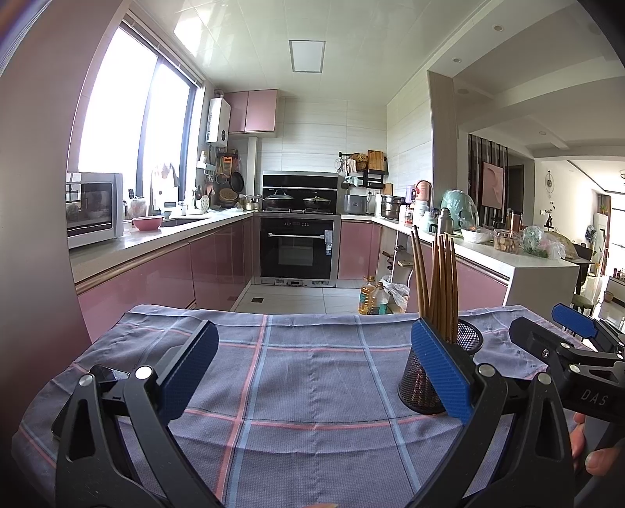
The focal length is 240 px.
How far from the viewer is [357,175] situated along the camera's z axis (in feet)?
9.22

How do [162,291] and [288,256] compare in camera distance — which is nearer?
[162,291]

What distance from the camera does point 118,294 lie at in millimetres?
526

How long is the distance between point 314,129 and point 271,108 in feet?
1.98

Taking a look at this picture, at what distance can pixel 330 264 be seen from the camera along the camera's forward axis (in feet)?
8.27

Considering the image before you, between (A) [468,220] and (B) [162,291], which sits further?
(A) [468,220]

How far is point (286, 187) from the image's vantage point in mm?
2699

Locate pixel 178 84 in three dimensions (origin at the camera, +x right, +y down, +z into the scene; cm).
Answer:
(-128.5, -158.7, 158.5)

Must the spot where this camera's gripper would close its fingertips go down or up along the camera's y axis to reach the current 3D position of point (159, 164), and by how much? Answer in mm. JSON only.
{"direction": "up", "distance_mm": 601}

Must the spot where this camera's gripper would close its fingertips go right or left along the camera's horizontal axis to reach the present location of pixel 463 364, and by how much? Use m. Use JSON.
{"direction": "right", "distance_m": 0.056}

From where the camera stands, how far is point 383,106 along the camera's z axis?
2630 mm

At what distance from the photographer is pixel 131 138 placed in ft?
3.85

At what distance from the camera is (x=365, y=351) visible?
348 millimetres

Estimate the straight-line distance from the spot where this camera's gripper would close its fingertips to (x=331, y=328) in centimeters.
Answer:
29.5

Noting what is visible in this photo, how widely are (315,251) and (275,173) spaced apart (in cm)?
106.6

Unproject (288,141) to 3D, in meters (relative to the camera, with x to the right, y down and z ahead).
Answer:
(-0.322, -1.375, 2.735)

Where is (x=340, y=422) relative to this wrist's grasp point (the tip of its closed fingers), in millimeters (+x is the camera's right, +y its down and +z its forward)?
(29, 149, 83)

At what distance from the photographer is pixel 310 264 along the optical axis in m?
2.52

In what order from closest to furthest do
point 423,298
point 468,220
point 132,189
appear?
point 423,298, point 132,189, point 468,220

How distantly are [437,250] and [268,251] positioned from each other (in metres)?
2.27

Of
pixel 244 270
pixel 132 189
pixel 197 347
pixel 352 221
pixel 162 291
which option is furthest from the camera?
pixel 352 221

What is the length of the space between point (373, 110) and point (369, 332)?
308.2 cm

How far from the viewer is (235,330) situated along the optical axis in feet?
1.26

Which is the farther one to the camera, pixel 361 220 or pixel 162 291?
pixel 361 220

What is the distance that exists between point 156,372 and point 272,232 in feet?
7.85

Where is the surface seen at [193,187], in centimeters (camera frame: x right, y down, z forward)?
(-118.3, -64.2, 209.0)

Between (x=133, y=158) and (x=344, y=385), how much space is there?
1.86 meters
